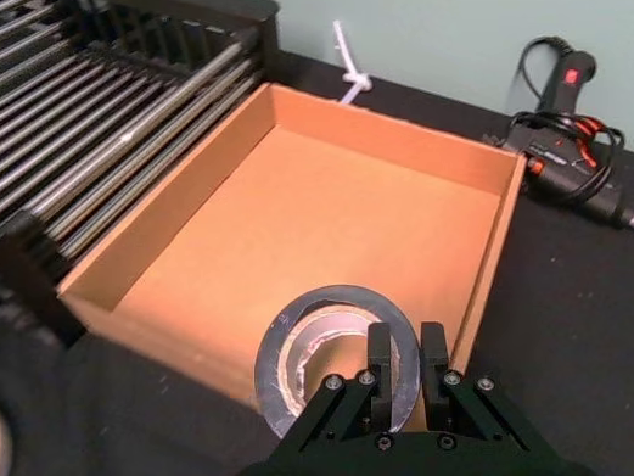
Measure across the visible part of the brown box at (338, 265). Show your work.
Physical size ≈ 20.0 cm
Opposite edges: (137, 206), (483, 308)
Size in the image = √((483 − 137)² + (308 − 206)²) = 361 px
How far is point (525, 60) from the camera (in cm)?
38.8
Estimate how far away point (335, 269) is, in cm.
29.6
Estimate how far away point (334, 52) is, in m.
0.46
